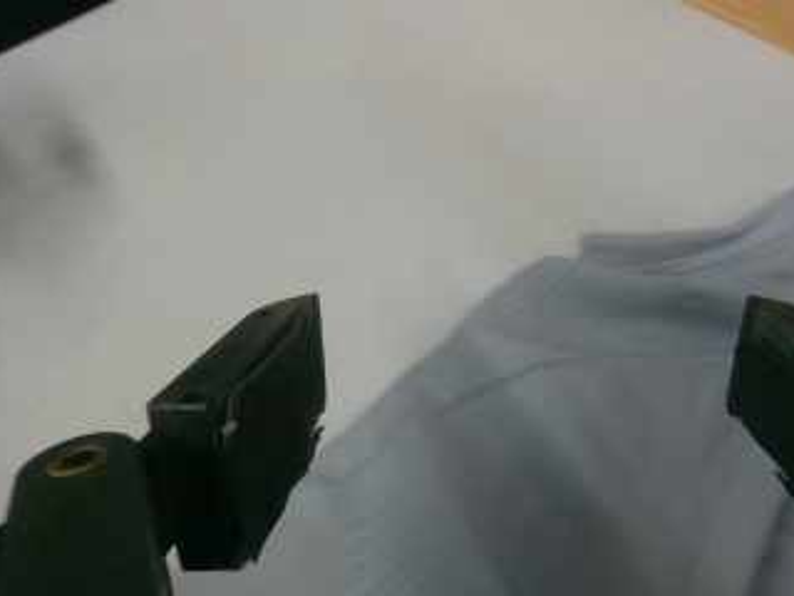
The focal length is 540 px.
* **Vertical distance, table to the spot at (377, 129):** 0.0 cm
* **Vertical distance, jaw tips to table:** 9.0 cm
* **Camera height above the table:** 19.0 cm
